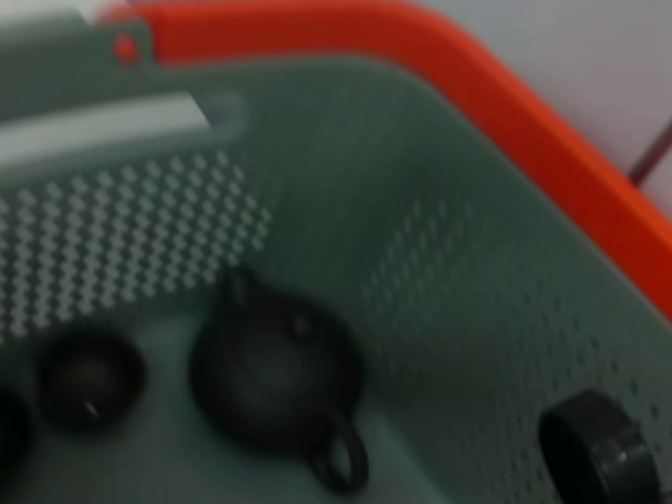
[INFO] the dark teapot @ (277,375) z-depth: 394 millimeters
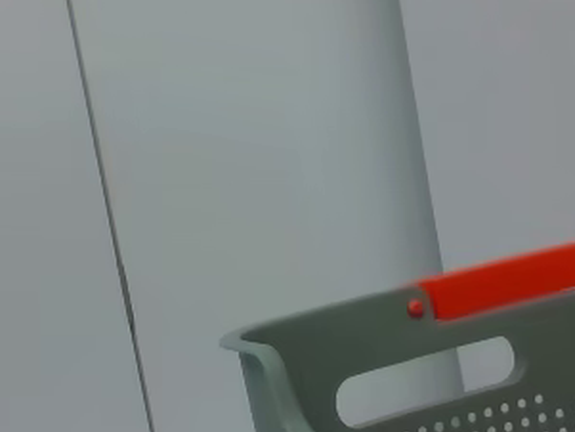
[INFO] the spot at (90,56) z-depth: 833 millimeters
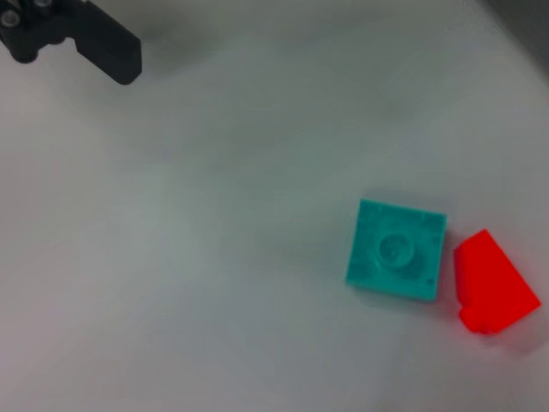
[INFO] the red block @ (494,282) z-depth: 189 millimeters
